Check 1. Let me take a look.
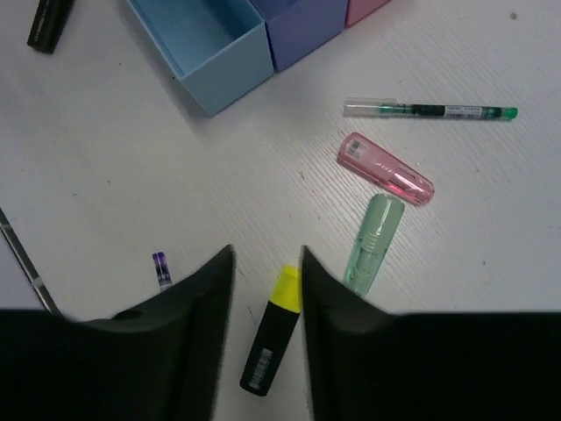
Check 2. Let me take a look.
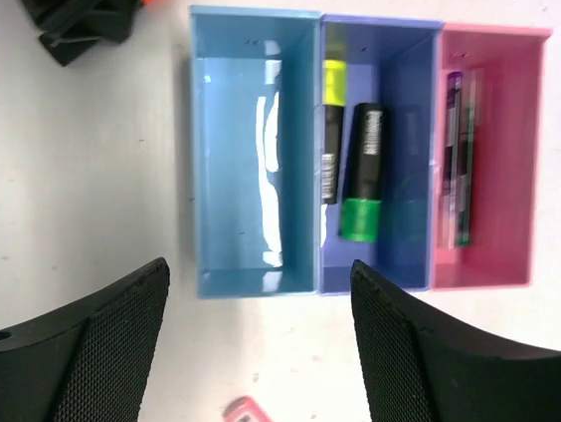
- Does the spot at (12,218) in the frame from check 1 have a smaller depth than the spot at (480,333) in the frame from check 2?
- no
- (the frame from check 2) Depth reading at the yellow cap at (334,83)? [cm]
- 29cm
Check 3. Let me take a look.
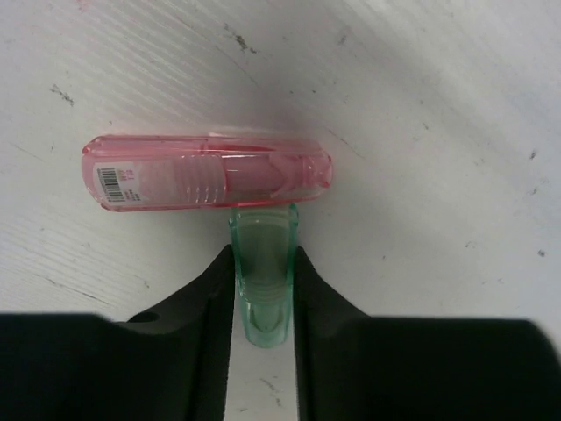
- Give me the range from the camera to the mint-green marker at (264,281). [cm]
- 14cm
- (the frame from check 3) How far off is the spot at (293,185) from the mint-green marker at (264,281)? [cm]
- 4cm
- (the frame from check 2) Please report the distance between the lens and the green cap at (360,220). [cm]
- 30cm
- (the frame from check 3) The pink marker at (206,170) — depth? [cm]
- 12cm
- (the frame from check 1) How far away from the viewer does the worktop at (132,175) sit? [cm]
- 31cm
